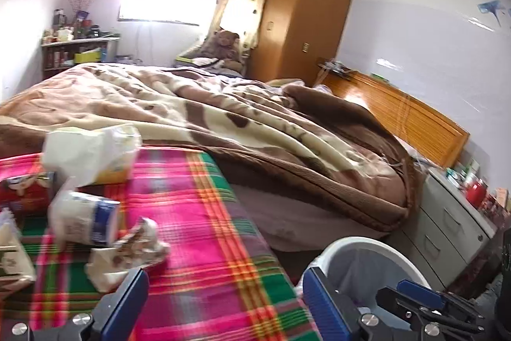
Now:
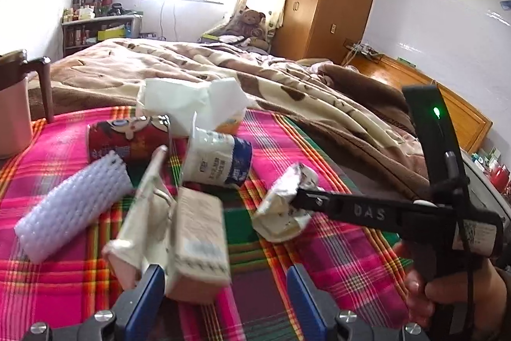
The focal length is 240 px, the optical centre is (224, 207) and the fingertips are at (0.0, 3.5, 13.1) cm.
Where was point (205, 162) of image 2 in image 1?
[70, 226]
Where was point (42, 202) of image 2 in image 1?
out of view
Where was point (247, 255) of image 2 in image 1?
[87, 303]
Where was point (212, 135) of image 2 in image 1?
[77, 199]
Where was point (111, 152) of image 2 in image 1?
[6, 207]
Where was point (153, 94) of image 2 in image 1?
[50, 148]
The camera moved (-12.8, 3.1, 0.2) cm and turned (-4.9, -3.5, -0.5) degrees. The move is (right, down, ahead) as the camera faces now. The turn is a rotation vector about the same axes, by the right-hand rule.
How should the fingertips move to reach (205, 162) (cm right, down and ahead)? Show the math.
Same point in image 1: (70, 226)
Lens distortion: too large to triangulate
Depth by eye ≈ 20.0 cm
Right of the camera = (x − centre x) × depth / focal length = (205 − 224) × 20.0 / 240 = -1.6 cm
Down from the camera = (y − centre y) × depth / focal length = (162 − 207) × 20.0 / 240 = -3.8 cm
Offset = (right, down, depth) − fingertips = (-1.6, -3.8, 20.0) − (0.0, 3.5, 13.1) = (-1.6, -7.3, 6.9) cm
Would the fingertips close on that exact spot? no
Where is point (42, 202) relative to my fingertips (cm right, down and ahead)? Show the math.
Same point in image 1: out of view, so can't triangulate
Depth by eye ≈ 14.0 cm
Right of the camera ≈ -13.5 cm
Down from the camera ≈ -0.4 cm
Offset = (right, down, depth) − fingertips = (-13.5, -0.4, 14.0) − (0.0, 3.5, 13.1) = (-13.5, -3.9, 0.9) cm
Would the fingertips close on that exact spot? no
